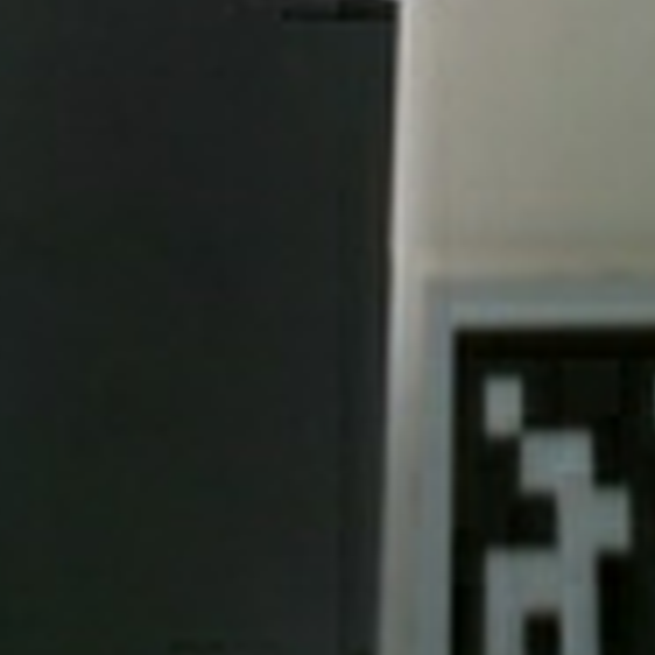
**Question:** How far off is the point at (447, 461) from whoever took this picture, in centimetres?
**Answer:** approx. 7.4 centimetres

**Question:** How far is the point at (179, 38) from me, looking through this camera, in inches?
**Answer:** approx. 8.7 inches

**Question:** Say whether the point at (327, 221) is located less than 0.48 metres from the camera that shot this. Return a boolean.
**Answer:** true

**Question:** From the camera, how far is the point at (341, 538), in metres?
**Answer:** approx. 0.313 metres

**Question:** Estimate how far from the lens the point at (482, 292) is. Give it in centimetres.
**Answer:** approx. 7.6 centimetres

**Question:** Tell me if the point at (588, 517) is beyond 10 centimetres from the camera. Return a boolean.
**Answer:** false

